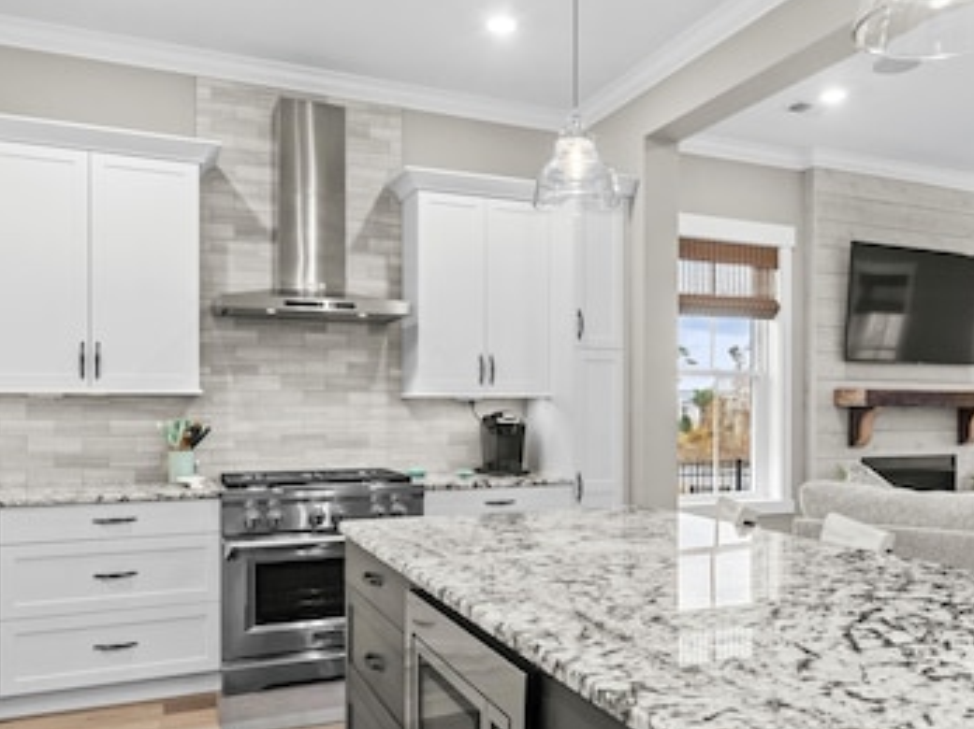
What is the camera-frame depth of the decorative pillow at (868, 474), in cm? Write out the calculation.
Edge pixels: (845, 480), (897, 487)
Physical span parallel to the image plane ≈ 31.9 cm
Span in pixels = √((897 - 845)² + (487 - 480)²) = 52 px
Focal length ≈ 860 px
Distance from the camera = focal length × physical span / span in pixels = 860 × 31.9 / 52 = 527.6 cm
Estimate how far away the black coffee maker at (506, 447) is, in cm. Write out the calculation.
Edge pixels: (502, 411), (502, 476)
Physical span parallel to the image plane ≈ 34.9 cm
Span in pixels = 476 - 411 = 65 px
Distance from the camera = focal length × physical span / span in pixels = 860 × 34.9 / 65 = 461.8 cm
